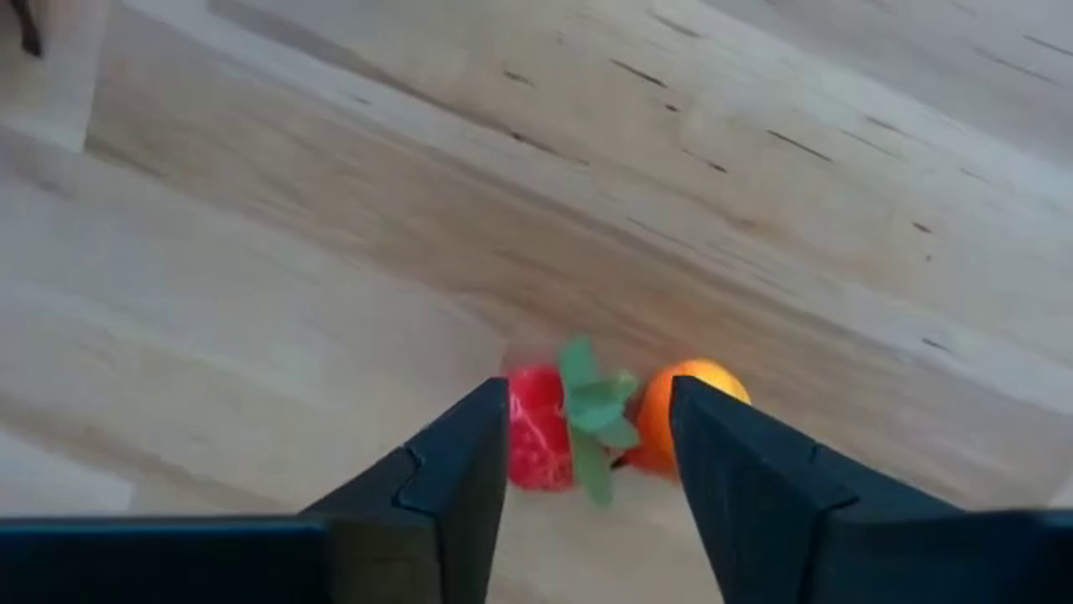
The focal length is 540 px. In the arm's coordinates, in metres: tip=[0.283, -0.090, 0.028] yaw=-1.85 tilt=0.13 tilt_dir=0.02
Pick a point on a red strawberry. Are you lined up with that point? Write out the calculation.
Red strawberry: at (537, 426)
Spot straight below the gripper: (591, 337)
Gap right in the image ≈ -0.014 m
Gap up in the image ≈ -0.017 m
Image right, in the arm's axes = (cos(yaw), sin(yaw)) = (cos(-1.85), sin(-1.85)) = (-0.276, -0.961)
Image up, in the arm's axes = (-sin(yaw), cos(yaw)) = (0.961, -0.276)
Move = gap right × image right + gap up × image up = -0.014 × (-0.276, -0.961) + (-0.017) × (0.961, -0.276) = (-0.012, 0.018) m
Target = tip + move = (0.283, -0.090) + (-0.012, 0.018) = (0.271, -0.072) m
Distance to move = √((-0.012)² + 0.018²) = 0.022 m
Lined up (within 0.02 m)? 0.022 ≥ 0.02, so no
